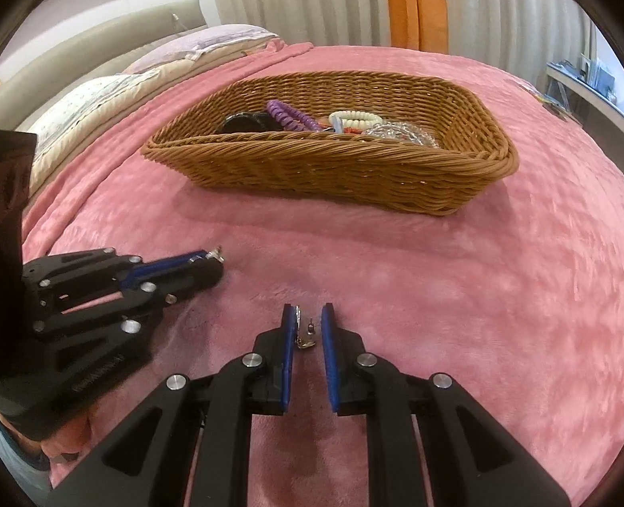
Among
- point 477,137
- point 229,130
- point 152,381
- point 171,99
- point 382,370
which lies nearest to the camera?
point 382,370

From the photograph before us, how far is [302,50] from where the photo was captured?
2.738 ft

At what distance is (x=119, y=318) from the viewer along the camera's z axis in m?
0.073

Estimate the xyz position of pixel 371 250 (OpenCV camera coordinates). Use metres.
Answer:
(0.035, -0.002, 0.142)

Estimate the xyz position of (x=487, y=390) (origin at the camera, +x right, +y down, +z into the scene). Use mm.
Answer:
(85, 66, 82)

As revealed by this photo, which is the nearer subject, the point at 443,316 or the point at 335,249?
the point at 443,316

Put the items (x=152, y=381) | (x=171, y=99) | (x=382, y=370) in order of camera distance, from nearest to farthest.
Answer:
(x=382, y=370) < (x=152, y=381) < (x=171, y=99)

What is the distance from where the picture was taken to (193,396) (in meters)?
0.063

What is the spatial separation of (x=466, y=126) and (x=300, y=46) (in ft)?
3.793

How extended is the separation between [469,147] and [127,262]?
9.49 inches

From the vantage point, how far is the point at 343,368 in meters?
0.077

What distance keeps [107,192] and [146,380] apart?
30.4 cm

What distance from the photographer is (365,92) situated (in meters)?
0.226

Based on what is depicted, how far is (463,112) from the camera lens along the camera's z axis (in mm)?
165

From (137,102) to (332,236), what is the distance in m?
0.725

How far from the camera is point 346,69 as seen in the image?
46.6cm

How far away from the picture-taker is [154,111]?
46.9 cm

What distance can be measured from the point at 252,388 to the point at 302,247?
0.313 feet

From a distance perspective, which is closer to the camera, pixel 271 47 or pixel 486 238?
pixel 486 238

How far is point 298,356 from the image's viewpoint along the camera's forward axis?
0.111 m

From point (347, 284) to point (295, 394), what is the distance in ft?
0.209

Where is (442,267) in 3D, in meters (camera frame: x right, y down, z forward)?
(0.076, 0.008, 0.128)
